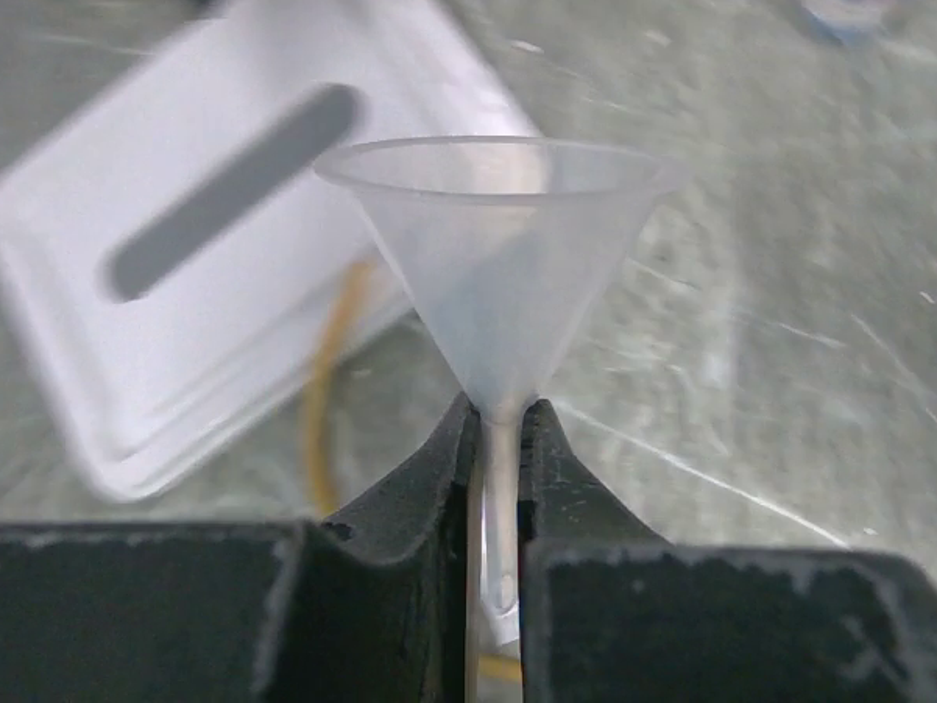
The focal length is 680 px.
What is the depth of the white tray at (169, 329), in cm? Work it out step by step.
Real size ≈ 29.5 cm
Edges: (35, 373), (459, 33)
Size in pixels = √((459 - 35)² + (373 - 33)²) = 543 px
Distance = focal length × real size / size in pixels = 680 × 29.5 / 543 = 36.9 cm
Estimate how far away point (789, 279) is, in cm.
30.2
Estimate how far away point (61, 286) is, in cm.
36.8
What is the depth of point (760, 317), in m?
0.302
